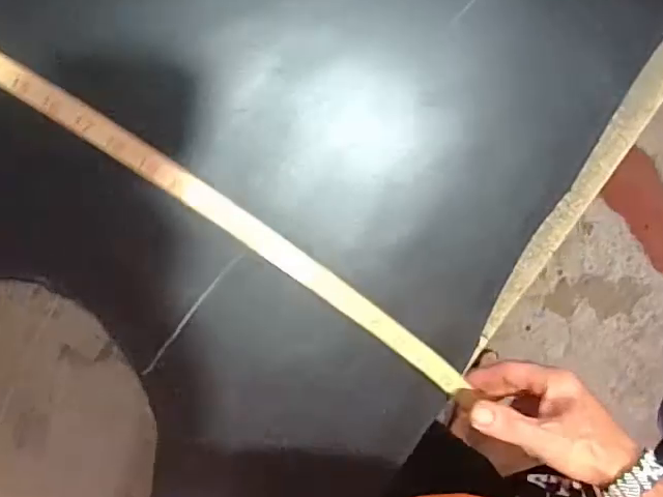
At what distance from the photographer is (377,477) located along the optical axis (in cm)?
46.1

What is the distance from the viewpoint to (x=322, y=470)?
449 mm

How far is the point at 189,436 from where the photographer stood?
1.398 feet

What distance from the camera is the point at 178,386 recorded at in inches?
16.57

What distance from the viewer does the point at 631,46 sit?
1.431 feet

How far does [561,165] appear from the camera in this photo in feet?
1.446

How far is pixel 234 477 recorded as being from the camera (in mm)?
434
